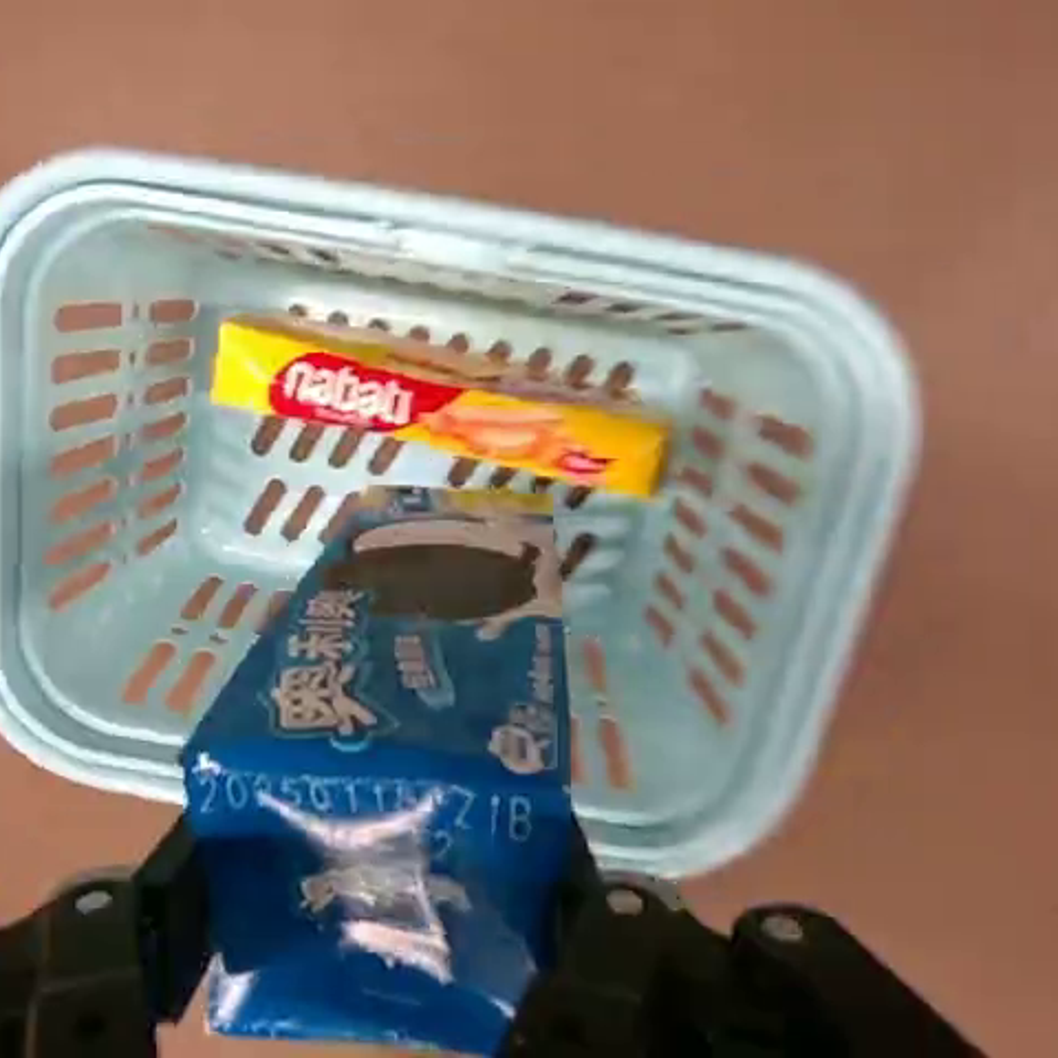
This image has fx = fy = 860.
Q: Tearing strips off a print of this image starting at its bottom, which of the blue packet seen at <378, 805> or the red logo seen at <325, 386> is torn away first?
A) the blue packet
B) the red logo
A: A
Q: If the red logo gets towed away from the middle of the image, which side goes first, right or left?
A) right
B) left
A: B
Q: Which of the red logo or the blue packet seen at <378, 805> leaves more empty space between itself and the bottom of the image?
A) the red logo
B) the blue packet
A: A
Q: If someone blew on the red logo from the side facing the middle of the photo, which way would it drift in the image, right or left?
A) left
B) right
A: A
